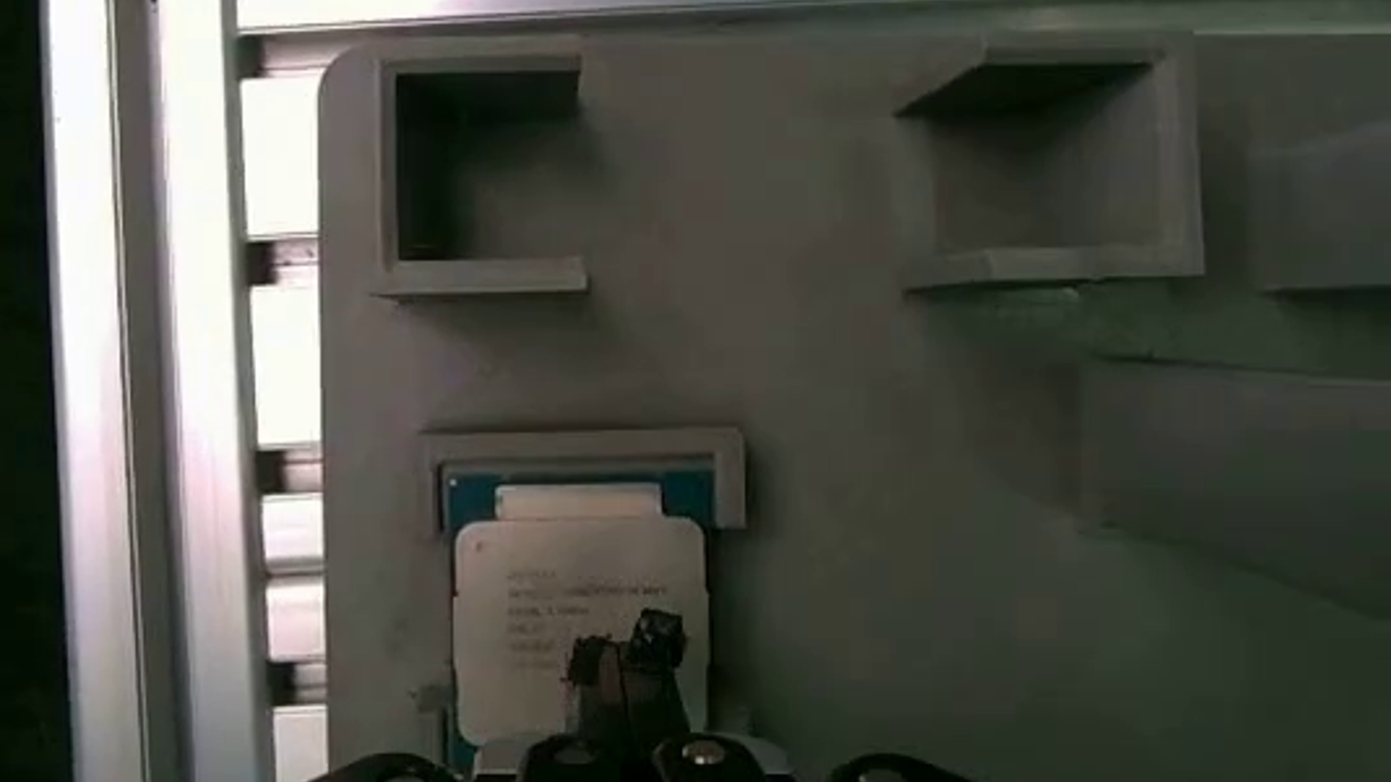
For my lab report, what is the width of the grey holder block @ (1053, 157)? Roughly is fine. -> 2 inches wide.
